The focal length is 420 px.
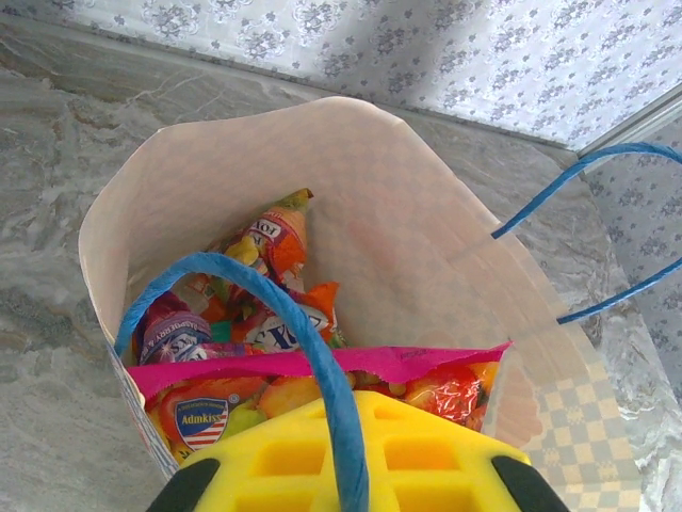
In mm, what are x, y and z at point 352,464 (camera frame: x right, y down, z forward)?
(1, 30, 60)

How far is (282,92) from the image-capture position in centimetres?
60.6

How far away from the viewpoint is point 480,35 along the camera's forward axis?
0.617 m

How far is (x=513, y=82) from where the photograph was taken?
0.718 meters

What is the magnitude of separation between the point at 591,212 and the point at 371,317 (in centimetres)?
68.5

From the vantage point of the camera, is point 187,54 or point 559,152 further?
point 559,152

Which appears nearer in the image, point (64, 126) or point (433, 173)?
point (433, 173)

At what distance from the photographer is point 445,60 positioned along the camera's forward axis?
2.140 ft

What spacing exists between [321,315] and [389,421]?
0.258 m

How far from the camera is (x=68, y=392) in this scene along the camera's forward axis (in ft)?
1.172

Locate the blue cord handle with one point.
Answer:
(208, 261)

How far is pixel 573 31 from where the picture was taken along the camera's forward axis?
636 millimetres

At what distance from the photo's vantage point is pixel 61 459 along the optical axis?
1.109 ft

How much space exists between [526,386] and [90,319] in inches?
15.03

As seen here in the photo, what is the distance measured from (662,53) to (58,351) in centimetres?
97.3

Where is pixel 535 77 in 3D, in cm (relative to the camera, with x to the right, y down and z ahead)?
(32.6, -30.9, 71.5)

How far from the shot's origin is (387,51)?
620mm

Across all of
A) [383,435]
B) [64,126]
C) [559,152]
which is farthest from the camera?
[559,152]
